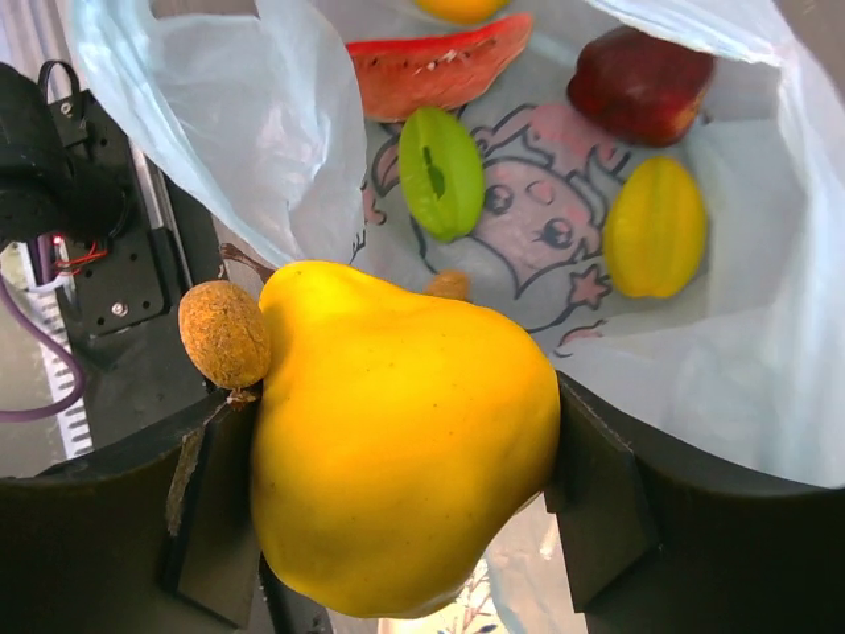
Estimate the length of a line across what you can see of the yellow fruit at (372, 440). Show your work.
Actual size ≈ 6.3 cm
Endpoints: (255, 435), (556, 449)
Size in pixels = √((556 - 255)² + (449 - 435)²) = 301 px
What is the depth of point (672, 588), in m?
0.067
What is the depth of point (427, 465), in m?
0.090
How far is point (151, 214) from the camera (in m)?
0.413
